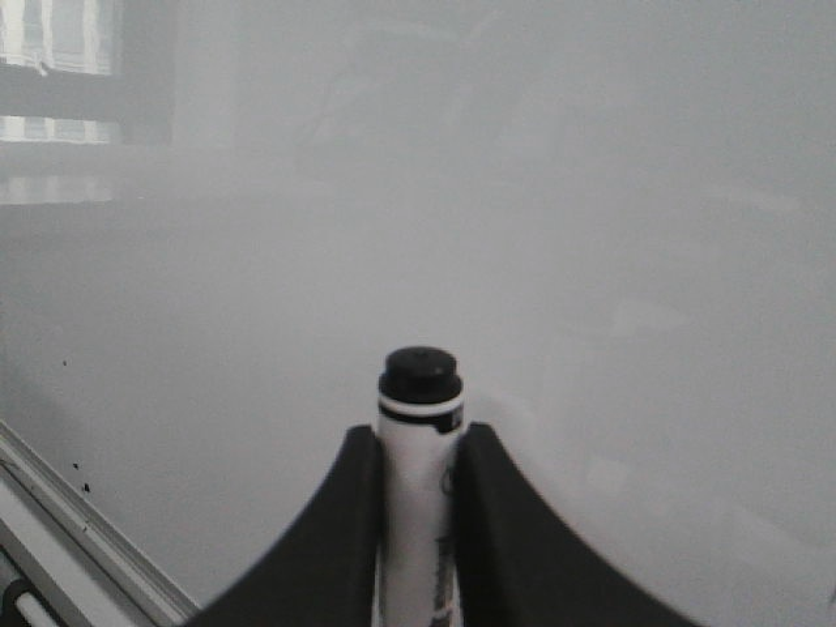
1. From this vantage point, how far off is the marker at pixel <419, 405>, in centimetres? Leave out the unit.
10.8
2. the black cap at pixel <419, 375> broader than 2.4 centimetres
no
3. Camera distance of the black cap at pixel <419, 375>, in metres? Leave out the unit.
0.108
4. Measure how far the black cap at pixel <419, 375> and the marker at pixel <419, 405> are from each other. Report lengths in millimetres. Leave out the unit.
5
